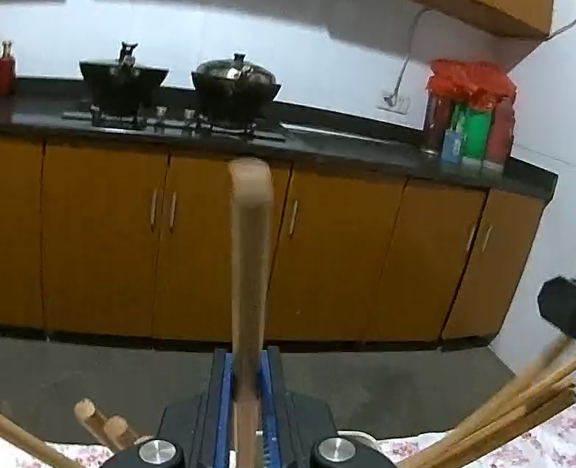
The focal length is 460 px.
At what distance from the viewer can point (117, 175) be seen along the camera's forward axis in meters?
1.259

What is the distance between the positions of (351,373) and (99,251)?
99.2 centimetres

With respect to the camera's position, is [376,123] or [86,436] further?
[376,123]

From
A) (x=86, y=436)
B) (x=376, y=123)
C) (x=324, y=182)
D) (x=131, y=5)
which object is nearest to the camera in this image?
(x=86, y=436)

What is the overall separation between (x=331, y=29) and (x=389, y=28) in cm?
28.2

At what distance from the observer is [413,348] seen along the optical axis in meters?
1.877

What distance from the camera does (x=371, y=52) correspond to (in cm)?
190.3

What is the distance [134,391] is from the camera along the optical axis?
129.8 centimetres

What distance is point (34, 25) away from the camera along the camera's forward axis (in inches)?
58.02

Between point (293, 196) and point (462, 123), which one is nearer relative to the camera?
point (293, 196)

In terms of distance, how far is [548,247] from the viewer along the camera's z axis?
5.709 feet

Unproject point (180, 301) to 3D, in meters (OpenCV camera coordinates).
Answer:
(-0.354, 0.223, 1.469)

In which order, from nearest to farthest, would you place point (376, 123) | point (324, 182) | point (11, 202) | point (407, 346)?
point (11, 202)
point (324, 182)
point (407, 346)
point (376, 123)

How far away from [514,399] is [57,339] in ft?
5.145

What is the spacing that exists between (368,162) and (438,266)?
533 mm

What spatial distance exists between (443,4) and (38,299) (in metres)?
2.023

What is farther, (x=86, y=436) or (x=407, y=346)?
(x=407, y=346)

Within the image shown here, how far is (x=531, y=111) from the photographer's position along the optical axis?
1.863 meters

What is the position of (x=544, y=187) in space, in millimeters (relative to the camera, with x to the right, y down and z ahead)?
(1117, -204, 1748)

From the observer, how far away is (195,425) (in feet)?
0.290

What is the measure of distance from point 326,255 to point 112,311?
746 mm

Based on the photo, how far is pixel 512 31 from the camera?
185.2 cm

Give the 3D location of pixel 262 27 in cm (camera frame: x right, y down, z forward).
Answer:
(-9.1, -85.1, 174.5)
